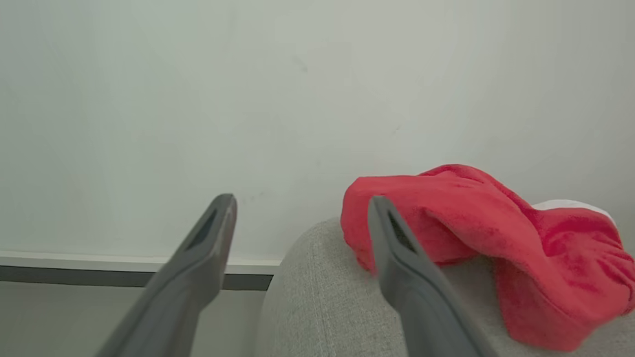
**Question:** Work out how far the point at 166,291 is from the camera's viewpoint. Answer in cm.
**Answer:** 7.1

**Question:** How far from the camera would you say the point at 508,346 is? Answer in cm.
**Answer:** 18.8

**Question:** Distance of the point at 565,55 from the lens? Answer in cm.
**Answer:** 52.2

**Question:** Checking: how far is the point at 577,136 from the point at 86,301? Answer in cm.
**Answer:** 91.7

